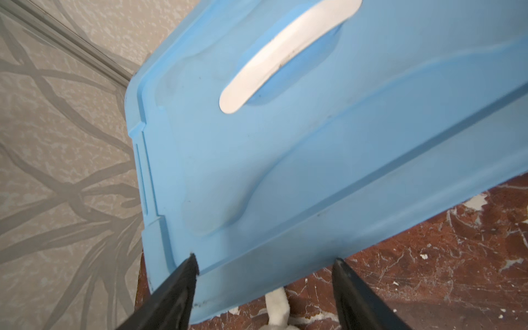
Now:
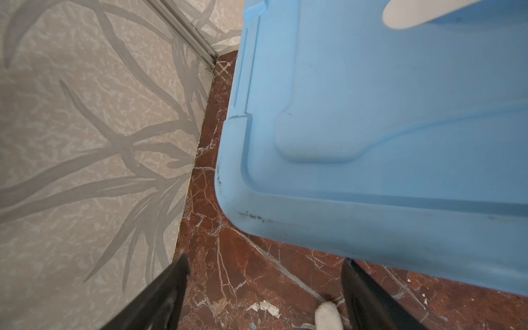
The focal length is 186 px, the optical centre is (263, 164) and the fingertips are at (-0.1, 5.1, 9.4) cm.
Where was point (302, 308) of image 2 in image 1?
[256, 298]
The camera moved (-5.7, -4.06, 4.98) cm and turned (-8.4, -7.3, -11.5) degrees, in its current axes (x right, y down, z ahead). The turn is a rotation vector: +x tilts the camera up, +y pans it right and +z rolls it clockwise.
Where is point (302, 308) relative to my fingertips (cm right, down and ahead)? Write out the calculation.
Same point in image 1: (256, 298)
Lens distortion: small
With the camera's turn undone = (256, 298) rotated by (8.4, 7.3, 11.5) degrees = (258, 259)
Parallax in y = 259 - 308 = -49 px
Pixels from centre = 259 - 164 = 95 px
Depth = (focal length · move down - pixels from centre · move ahead) / parallax = (186 · (-4.06) - 95 · 4.98) / (-49) = (-755.16 - 473.1) / (-49) = -1228.26 / (-49) = 25.1 cm
Right of the camera ≈ 5.3 cm
Down from the camera ≈ 18.2 cm
From the fingertips = (right, down, depth) - fingertips = (5.3, 18.2, 25.1) - (-0.1, 5.1, 9.4) = (5.4, 13.1, 15.7) cm
Would the fingertips close on that exact spot? no
